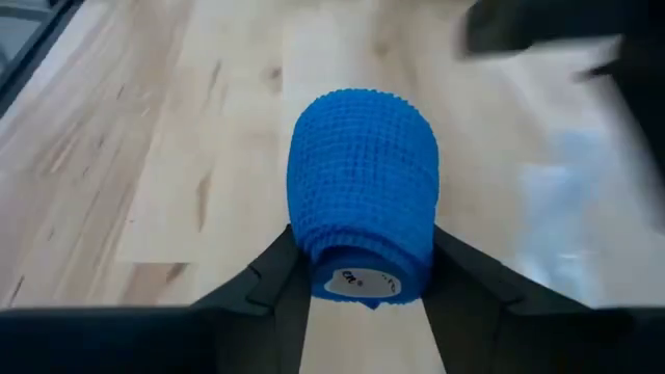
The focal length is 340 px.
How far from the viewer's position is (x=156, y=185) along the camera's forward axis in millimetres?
210

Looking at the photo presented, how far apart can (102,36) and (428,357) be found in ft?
1.135

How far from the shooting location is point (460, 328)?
0.074 m

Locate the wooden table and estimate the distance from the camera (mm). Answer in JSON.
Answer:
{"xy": [156, 156], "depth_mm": 222}

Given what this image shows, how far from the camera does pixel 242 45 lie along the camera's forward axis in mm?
304

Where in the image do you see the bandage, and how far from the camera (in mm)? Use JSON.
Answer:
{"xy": [363, 192], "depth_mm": 76}

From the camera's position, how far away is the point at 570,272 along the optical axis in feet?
0.704

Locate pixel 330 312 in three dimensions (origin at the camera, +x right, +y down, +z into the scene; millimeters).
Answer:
(0, 68, 180)

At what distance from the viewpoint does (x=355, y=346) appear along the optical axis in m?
0.172

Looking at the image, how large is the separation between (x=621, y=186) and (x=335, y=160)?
298 millimetres

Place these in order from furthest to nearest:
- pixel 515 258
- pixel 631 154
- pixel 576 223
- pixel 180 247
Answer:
1. pixel 631 154
2. pixel 576 223
3. pixel 515 258
4. pixel 180 247

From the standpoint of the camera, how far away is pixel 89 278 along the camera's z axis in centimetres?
17.3

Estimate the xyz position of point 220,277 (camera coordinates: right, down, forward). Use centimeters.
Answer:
(-6.0, 5.0, 18.3)

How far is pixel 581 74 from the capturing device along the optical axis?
35.8 cm

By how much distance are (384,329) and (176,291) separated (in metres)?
0.112

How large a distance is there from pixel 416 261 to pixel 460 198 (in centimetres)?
17.5

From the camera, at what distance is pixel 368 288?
8.7 centimetres

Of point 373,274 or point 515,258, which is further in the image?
point 515,258

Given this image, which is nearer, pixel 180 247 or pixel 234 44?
pixel 180 247
